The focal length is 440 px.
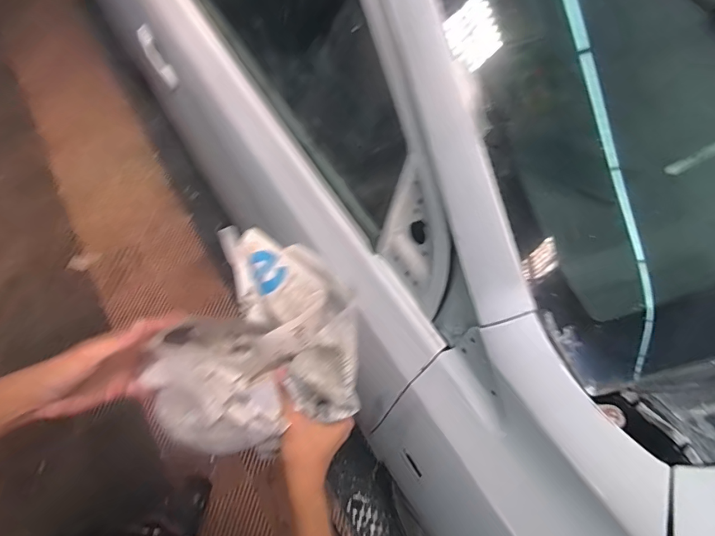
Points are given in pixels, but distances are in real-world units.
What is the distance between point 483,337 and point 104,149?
1871 mm

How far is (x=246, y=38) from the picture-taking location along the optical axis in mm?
1222

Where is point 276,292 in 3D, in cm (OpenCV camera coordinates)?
(-10.1, 3.1, 55.6)

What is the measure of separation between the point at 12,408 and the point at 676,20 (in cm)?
89.0

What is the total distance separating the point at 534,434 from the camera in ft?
3.130

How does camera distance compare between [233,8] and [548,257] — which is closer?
[548,257]

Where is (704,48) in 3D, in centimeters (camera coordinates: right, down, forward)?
(45.6, -28.8, 58.1)

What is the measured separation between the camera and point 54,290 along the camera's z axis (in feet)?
4.967

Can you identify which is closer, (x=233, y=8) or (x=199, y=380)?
(x=199, y=380)

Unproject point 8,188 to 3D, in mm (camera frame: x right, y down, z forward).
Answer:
(-1320, -299, 1671)

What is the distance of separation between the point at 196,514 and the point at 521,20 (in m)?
1.263

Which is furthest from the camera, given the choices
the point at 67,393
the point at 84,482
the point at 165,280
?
the point at 165,280

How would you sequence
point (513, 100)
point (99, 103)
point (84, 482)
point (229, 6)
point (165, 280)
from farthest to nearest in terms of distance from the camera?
point (99, 103) → point (165, 280) → point (229, 6) → point (84, 482) → point (513, 100)

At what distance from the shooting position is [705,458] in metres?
0.491

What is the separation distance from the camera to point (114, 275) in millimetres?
1560

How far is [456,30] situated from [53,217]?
169.5 centimetres

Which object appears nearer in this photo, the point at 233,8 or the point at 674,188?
the point at 674,188

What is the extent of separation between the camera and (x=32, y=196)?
5.520 feet

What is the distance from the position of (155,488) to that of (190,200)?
1.070 m

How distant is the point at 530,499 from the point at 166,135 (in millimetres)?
1880

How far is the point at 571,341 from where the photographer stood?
0.528 metres

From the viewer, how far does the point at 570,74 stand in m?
0.502

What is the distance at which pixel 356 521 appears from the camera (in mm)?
1233
